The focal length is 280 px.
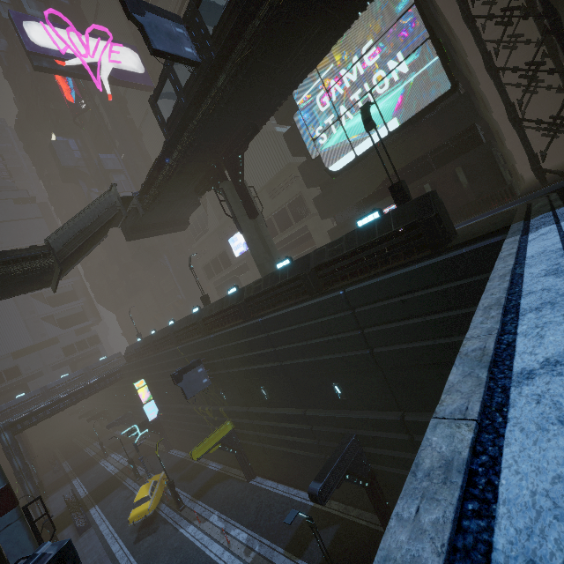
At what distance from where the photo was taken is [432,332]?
10.1 metres

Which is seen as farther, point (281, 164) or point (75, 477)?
point (75, 477)

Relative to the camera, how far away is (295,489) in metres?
19.4

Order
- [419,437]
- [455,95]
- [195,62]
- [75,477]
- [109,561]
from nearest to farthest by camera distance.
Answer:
[419,437] < [195,62] < [455,95] < [109,561] < [75,477]

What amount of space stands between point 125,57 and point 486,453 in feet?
175

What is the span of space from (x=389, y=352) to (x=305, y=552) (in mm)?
12162

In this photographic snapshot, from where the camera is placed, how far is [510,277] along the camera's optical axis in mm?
3957

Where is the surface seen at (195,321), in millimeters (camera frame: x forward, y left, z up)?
(22766, 7008, -3166)

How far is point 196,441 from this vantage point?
97.2 ft

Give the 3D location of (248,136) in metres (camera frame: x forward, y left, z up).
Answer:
(17.50, 2.05, 9.05)

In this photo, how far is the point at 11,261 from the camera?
16172 mm

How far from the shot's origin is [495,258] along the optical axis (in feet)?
27.2

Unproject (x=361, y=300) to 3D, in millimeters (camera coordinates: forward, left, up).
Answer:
(11586, -3277, -742)

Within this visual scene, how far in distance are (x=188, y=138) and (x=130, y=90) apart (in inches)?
1577

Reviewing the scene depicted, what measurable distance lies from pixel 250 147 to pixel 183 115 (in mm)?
18076

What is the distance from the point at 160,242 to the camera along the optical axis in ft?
175

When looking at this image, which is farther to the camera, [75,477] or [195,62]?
[75,477]

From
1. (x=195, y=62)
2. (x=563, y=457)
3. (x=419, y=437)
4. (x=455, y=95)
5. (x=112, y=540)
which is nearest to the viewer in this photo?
(x=563, y=457)

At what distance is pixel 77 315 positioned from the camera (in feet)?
237

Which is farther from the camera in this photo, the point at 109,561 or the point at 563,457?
the point at 109,561

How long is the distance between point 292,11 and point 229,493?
98.2 ft

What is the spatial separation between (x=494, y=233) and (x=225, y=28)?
14017 mm

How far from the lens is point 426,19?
15.6 m
